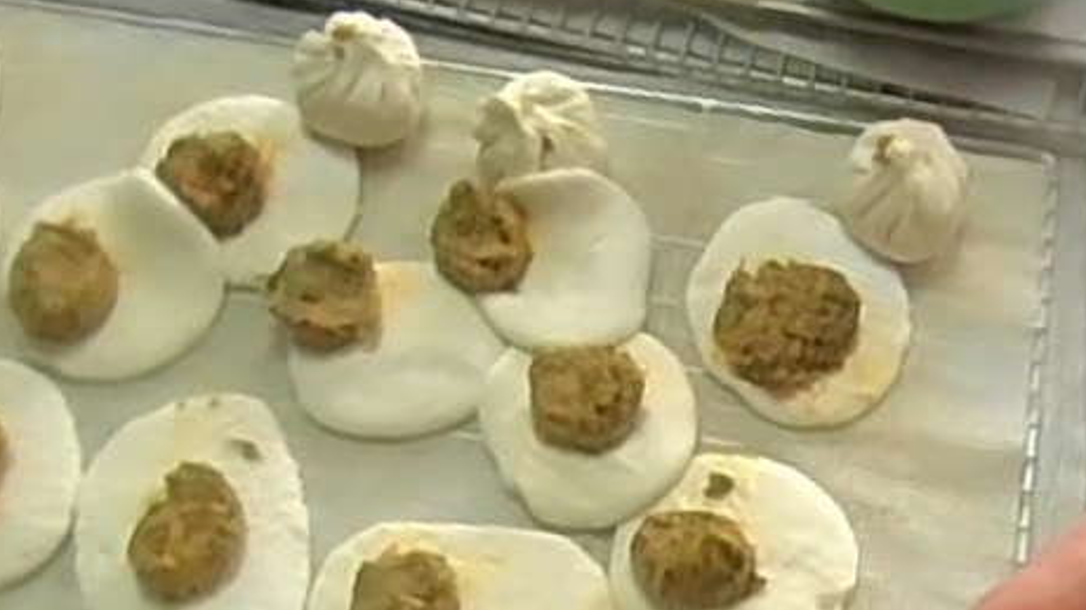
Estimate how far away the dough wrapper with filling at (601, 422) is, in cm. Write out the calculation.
Edges: (479, 428), (699, 428)
True size ≈ 8.1 cm
Size in pixels = 699 - 479 = 220 px
Focal length ≈ 1500 px
Distance from the camera = focal length · true size / size in pixels = 1500 · 8.1 / 220 = 55.2 cm
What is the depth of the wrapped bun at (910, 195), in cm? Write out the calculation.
Edges: (906, 117), (906, 272)
True size ≈ 6.1 cm
Size in pixels = 272 - 117 = 155 px
Distance from the camera = focal length · true size / size in pixels = 1500 · 6.1 / 155 = 59.0 cm
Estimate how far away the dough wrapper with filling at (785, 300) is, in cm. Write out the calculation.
Edges: (800, 200), (800, 430)
True size ≈ 8.9 cm
Size in pixels = 430 - 200 = 230 px
Distance from the camera = focal length · true size / size in pixels = 1500 · 8.9 / 230 = 58.0 cm
